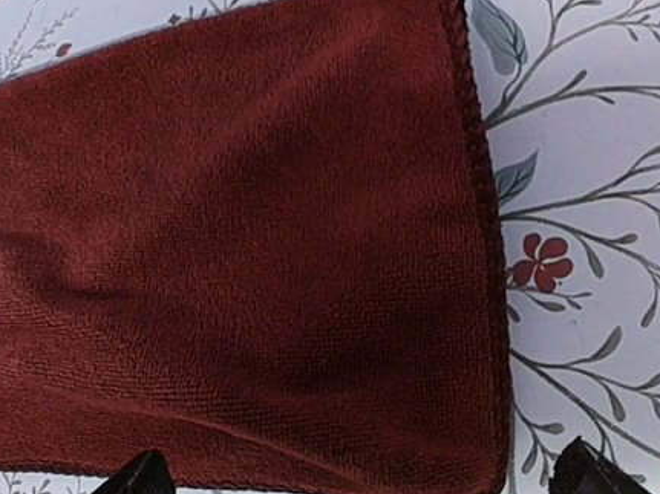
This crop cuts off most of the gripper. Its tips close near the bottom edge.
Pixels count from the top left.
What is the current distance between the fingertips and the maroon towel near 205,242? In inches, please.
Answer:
3 inches
